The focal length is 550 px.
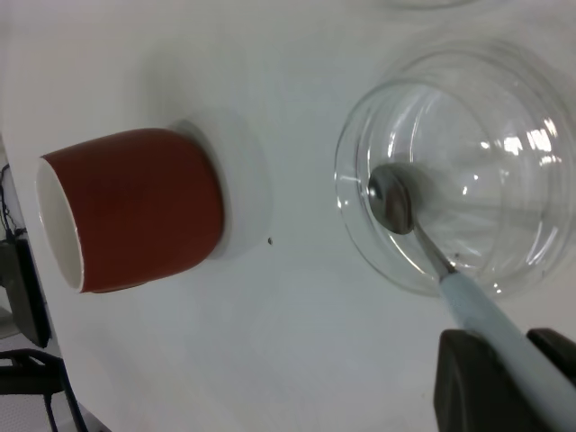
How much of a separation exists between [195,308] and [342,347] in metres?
0.164

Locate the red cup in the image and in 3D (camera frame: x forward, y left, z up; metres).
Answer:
(136, 208), at (0.296, 0.079, 0.007)

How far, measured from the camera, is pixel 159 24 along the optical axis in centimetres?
34.3

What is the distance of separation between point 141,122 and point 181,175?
109 mm

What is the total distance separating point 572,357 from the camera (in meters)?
0.108

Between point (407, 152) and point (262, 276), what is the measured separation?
5.44 inches

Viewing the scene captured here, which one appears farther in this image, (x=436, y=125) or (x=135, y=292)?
(x=135, y=292)

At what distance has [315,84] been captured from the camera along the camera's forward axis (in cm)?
24.2

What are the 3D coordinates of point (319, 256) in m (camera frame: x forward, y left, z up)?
(0.270, -0.018, -0.017)

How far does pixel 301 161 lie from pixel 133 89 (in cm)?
19.1

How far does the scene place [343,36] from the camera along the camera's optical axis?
0.222m

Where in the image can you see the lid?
[450, 180]

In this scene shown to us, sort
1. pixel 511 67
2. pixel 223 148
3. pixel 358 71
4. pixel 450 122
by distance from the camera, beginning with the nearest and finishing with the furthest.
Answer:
pixel 511 67 < pixel 450 122 < pixel 358 71 < pixel 223 148

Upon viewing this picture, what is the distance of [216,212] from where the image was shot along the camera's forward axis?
0.328 m

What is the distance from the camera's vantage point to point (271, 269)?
0.309 metres

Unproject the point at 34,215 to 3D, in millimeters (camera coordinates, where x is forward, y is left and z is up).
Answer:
(773, 348, 8)

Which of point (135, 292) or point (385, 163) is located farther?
point (135, 292)

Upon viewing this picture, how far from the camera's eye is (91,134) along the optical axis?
49.8 centimetres

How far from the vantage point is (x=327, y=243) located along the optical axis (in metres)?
0.263

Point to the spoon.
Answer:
(468,302)
